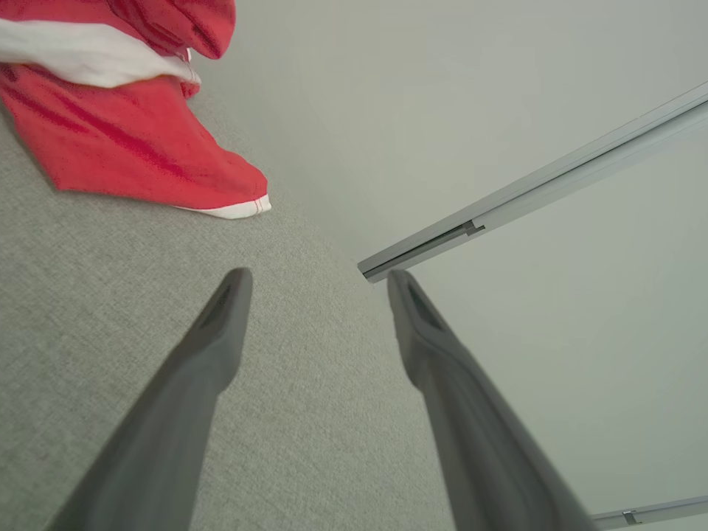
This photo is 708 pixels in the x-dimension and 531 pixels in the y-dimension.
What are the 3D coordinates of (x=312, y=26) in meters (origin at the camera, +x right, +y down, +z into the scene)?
(-0.068, -0.390, 0.570)

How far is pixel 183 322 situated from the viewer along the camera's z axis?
195 mm

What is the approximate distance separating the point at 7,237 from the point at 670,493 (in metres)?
1.53

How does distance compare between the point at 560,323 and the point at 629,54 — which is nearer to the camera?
the point at 629,54

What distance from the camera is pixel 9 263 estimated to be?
0.452 ft

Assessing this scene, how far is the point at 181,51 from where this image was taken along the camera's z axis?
0.730 feet

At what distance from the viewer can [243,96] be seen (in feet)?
2.09

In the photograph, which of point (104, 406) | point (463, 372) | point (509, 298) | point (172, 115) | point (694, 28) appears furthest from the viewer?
point (509, 298)

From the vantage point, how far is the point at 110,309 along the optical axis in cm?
16.5

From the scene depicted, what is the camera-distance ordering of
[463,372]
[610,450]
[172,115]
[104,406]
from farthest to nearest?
[610,450]
[172,115]
[104,406]
[463,372]

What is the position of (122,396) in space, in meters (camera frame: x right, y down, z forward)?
(-0.103, 0.059, 0.155)

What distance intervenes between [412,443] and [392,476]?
0.06 meters

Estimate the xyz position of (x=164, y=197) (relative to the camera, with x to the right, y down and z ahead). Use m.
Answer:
(-0.115, -0.041, 0.210)

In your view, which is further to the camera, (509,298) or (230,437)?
(509,298)

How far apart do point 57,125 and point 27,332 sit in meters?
0.10

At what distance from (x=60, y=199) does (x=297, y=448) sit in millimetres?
195

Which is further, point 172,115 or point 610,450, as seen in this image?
point 610,450

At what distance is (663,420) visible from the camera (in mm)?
907

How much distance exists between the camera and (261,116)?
0.65m

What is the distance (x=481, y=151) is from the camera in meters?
0.65

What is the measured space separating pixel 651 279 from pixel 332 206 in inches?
25.32

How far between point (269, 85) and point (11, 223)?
1.857 feet

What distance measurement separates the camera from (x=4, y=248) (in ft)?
0.45
